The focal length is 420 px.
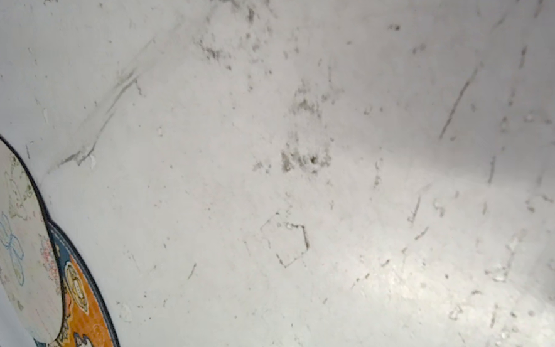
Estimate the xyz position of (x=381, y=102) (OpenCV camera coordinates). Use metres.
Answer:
(0.033, -0.020, 0.129)

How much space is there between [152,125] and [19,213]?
208mm

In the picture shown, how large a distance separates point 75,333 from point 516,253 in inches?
13.44

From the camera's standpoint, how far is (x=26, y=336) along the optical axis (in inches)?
17.86

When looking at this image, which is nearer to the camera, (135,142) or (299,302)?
(299,302)

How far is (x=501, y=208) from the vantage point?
0.364 ft

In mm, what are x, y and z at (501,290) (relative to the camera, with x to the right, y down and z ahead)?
(66, 32, 115)

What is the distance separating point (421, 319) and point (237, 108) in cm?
10.2

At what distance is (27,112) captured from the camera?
1.027ft

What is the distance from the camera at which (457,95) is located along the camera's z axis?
0.371ft

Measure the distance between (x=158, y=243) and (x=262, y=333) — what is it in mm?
79

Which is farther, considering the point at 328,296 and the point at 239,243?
the point at 239,243

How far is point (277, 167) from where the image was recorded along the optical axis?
16.6 centimetres

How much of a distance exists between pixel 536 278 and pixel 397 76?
0.067 meters

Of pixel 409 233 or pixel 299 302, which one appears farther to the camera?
pixel 299 302

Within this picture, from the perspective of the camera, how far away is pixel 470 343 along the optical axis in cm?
12.5

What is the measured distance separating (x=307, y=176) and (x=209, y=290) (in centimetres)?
9.2

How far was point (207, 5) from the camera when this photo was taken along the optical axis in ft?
0.565

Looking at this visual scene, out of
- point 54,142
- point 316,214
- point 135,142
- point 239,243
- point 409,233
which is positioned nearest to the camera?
point 409,233

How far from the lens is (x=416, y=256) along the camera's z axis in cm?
13.2

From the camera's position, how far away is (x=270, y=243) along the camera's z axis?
0.177 m

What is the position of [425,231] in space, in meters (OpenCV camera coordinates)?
(0.047, 0.017, 0.128)

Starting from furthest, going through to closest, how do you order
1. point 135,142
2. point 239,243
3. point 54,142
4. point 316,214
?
point 54,142 → point 135,142 → point 239,243 → point 316,214
